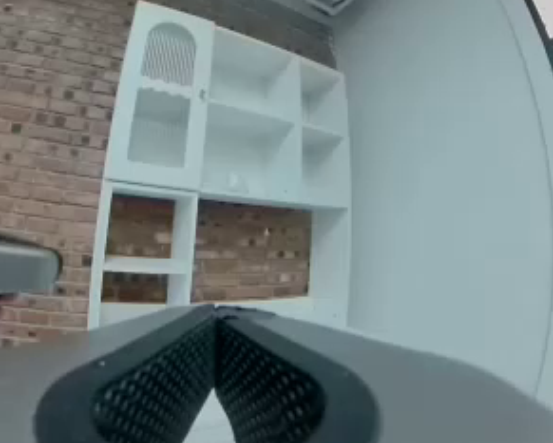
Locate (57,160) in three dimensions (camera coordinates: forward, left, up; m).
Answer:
(0.872, 0.824, 0.205)

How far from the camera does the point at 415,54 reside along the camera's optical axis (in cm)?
127.4

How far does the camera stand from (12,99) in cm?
74.1

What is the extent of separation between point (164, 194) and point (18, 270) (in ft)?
2.605

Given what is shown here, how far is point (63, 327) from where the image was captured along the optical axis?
2.978ft

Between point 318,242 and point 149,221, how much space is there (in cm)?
80.7

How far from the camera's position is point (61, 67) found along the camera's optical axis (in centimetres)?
84.3

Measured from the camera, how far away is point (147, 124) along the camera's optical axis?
2.653ft

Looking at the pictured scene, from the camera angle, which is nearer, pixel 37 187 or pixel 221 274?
pixel 37 187

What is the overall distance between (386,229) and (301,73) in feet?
2.830

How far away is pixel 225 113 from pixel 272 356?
1054 mm

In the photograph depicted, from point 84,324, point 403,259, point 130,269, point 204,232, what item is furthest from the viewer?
point 403,259

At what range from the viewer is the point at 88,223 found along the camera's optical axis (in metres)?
0.955

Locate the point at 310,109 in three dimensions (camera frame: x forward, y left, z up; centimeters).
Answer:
(144.8, -19.5, 58.0)

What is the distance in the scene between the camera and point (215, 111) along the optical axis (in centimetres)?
99.3

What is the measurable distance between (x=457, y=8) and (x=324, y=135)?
91.2cm

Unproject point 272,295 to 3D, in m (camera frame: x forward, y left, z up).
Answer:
(1.459, 0.014, -0.371)

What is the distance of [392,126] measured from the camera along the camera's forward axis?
4.633 feet

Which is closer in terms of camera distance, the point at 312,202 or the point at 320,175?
the point at 312,202

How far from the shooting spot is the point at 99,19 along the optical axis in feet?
2.994

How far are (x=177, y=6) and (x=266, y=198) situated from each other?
1092 millimetres

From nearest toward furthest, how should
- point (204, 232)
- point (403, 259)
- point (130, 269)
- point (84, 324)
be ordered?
point (130, 269)
point (84, 324)
point (204, 232)
point (403, 259)
